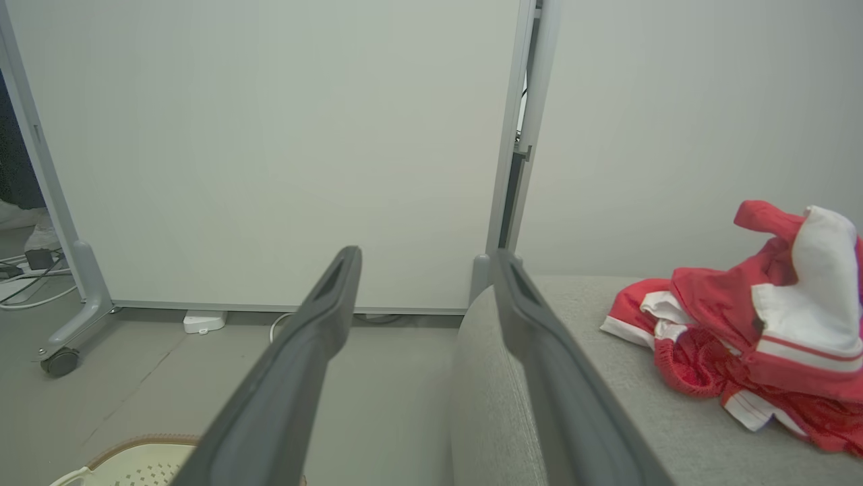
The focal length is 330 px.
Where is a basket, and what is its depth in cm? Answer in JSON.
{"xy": [129, 462], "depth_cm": 42.1}
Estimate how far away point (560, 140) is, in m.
0.689
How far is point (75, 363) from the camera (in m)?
0.705
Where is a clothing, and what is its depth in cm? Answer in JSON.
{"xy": [742, 316], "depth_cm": 25.6}
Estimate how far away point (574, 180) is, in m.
0.727
